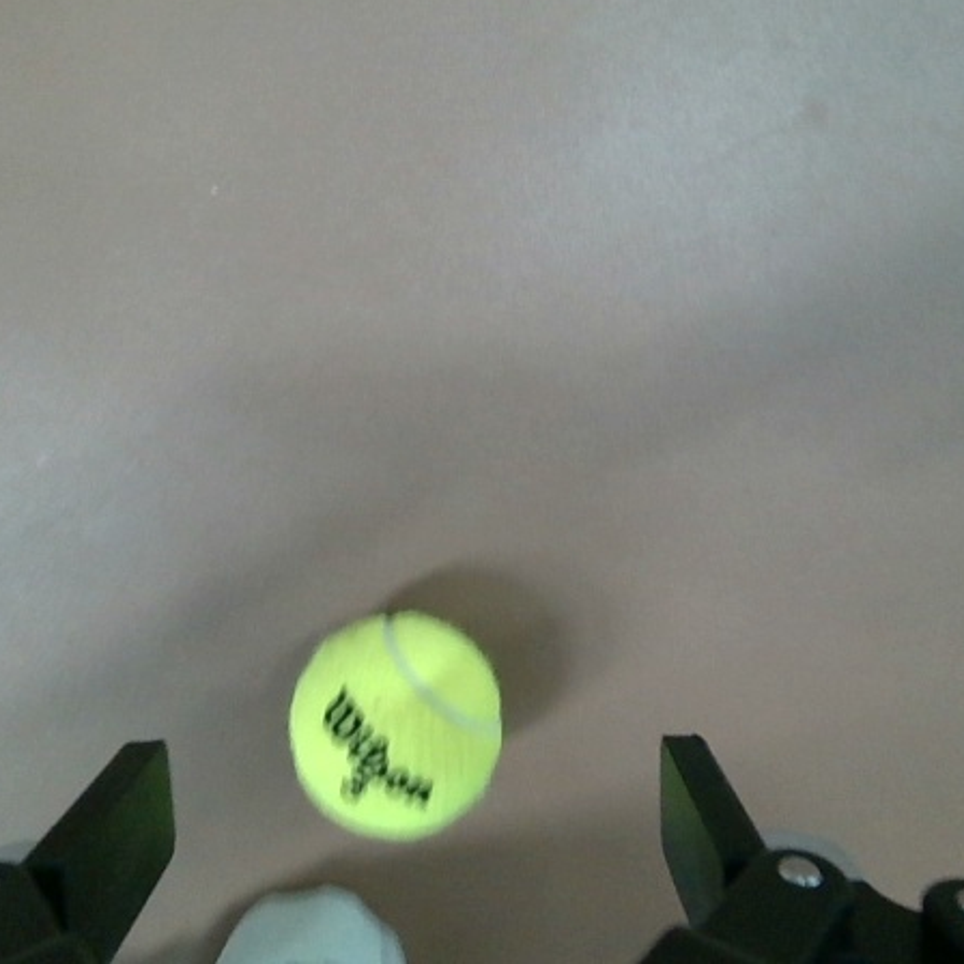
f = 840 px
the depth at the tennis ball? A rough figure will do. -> Its depth is about 25 cm.
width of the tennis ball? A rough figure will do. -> I'd say 7 cm.
